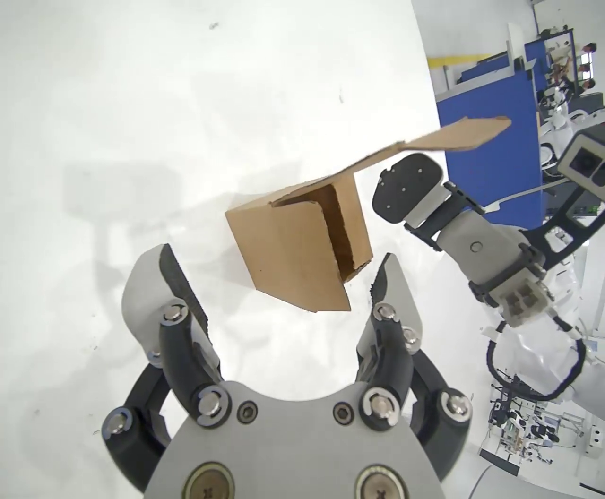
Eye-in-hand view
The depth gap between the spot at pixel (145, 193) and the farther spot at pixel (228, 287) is 4 cm.
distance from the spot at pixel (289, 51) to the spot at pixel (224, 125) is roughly 12 cm
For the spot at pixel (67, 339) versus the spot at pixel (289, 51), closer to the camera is the spot at pixel (67, 339).
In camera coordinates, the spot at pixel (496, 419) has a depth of 426 cm.
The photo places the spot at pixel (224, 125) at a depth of 19 cm.
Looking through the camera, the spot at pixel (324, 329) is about 28 cm away.
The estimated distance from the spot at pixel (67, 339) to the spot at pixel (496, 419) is 687 cm.
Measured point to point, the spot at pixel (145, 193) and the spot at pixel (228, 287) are 10 cm apart.
